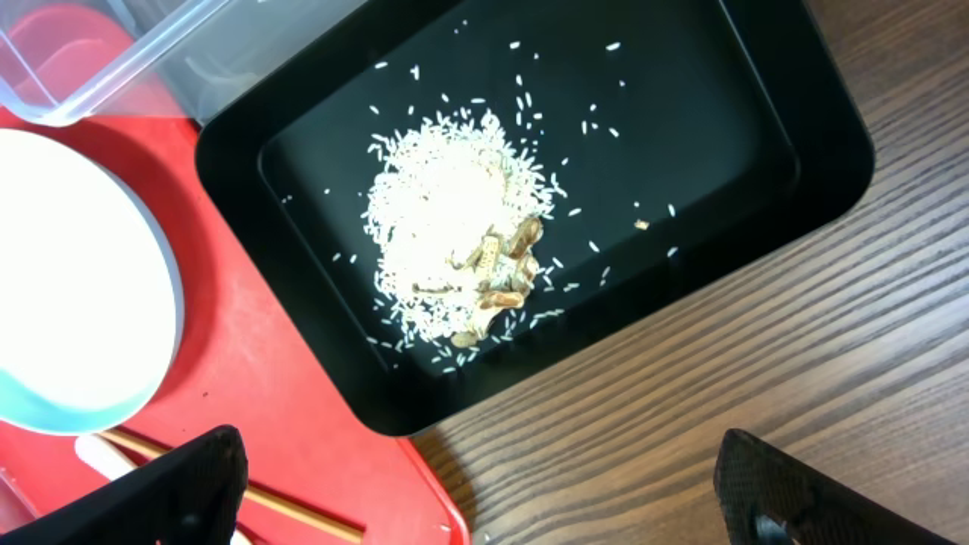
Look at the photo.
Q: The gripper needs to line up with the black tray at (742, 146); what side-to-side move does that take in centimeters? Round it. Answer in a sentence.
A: It comes to 13cm right.
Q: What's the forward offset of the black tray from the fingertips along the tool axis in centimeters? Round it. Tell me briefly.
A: Roughly 18cm ahead of the tips.
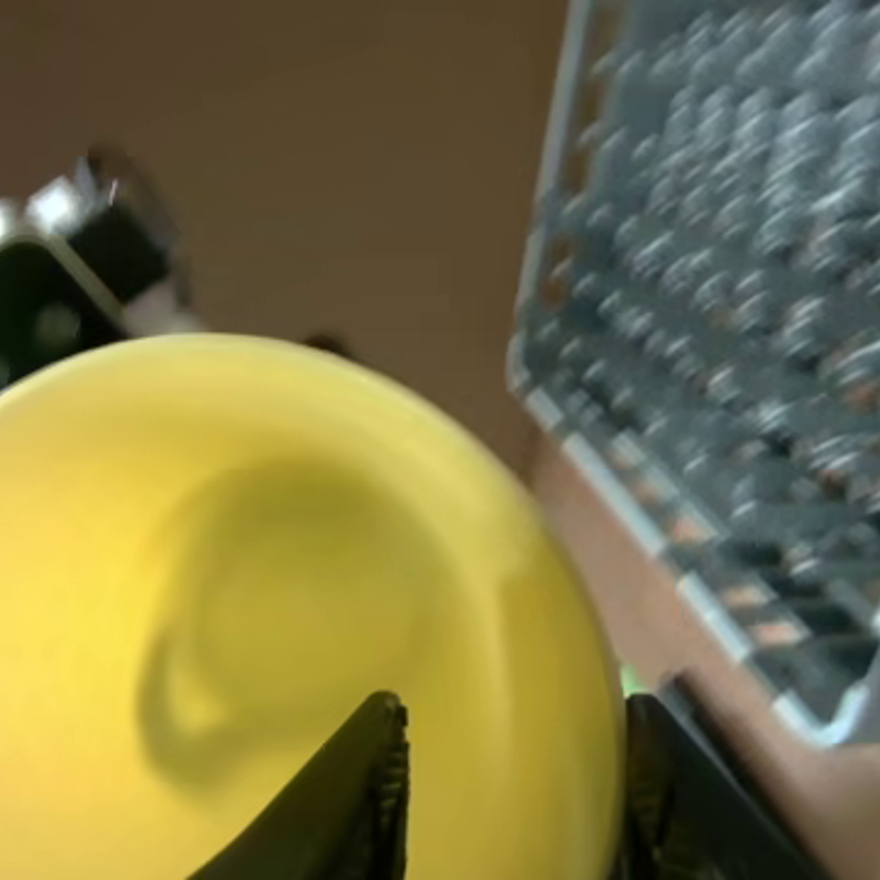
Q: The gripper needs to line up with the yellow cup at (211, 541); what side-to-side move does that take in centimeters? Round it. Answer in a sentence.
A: It comes to 5cm left.
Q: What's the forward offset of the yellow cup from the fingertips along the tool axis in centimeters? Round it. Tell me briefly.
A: Roughly 4cm ahead of the tips.
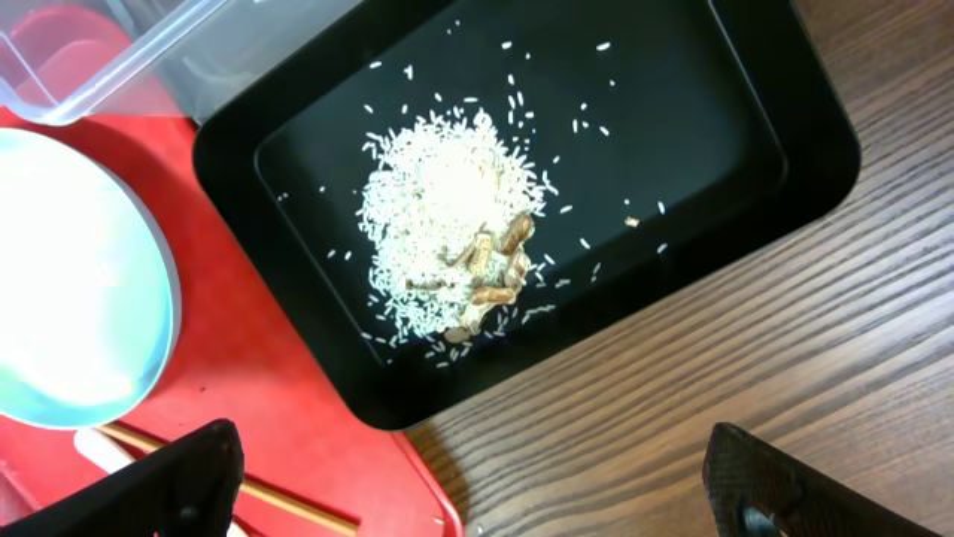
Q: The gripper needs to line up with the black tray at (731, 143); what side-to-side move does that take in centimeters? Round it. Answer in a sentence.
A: It comes to 13cm right.
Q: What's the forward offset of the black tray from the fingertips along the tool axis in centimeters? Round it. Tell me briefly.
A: Roughly 18cm ahead of the tips.
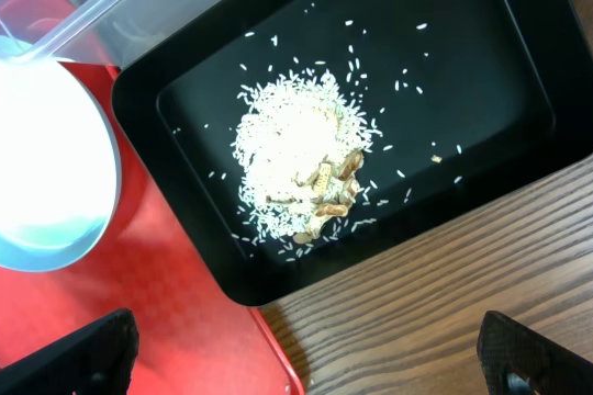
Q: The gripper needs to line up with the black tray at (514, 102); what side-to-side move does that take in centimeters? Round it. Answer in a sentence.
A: It comes to 14cm right.
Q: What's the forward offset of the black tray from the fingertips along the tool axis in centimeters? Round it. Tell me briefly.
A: Roughly 17cm ahead of the tips.
